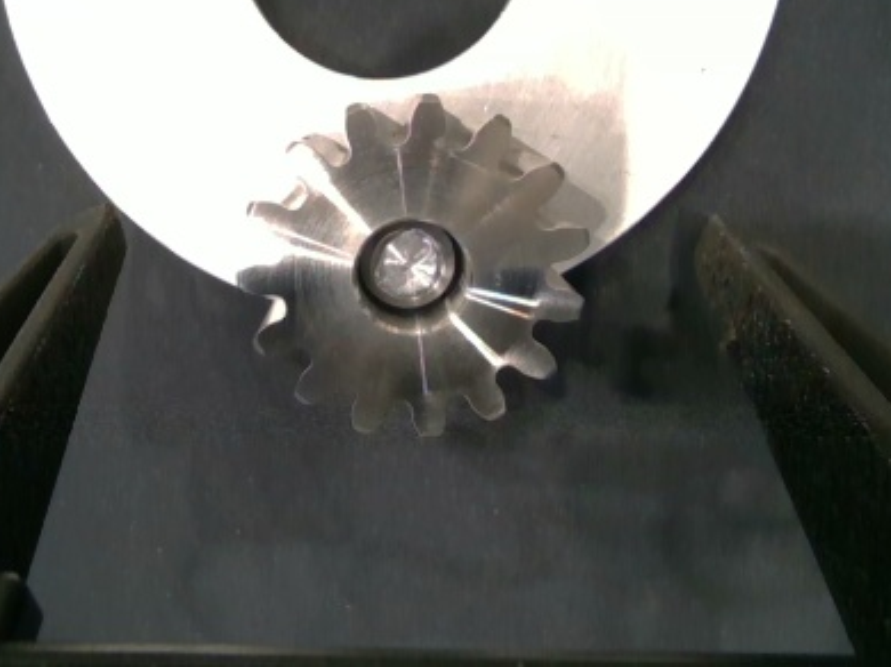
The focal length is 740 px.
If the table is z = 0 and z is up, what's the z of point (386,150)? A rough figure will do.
approx. 4 cm
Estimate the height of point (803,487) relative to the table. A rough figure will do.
approx. 5 cm
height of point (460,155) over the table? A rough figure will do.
approx. 4 cm
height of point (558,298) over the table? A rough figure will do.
approx. 4 cm
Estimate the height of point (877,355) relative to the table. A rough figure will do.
approx. 5 cm
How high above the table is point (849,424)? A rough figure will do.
approx. 6 cm
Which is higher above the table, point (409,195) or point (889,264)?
point (409,195)
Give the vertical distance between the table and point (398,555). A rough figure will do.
approx. 0 cm
